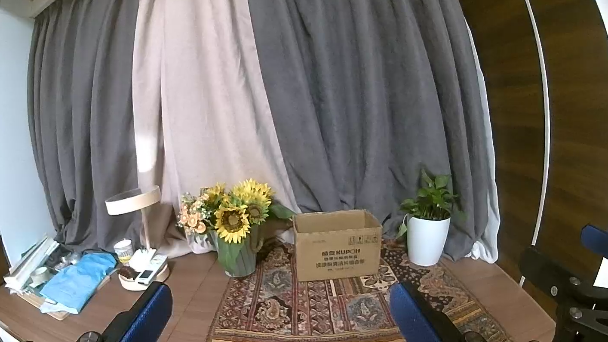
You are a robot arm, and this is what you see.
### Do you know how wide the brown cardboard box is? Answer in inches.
roughly 9.0 inches

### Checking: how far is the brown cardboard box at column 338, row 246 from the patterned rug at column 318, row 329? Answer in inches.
roughly 8.9 inches

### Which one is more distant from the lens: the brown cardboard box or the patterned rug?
the brown cardboard box

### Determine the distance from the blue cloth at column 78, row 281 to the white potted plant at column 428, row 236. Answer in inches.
roughly 43.0 inches

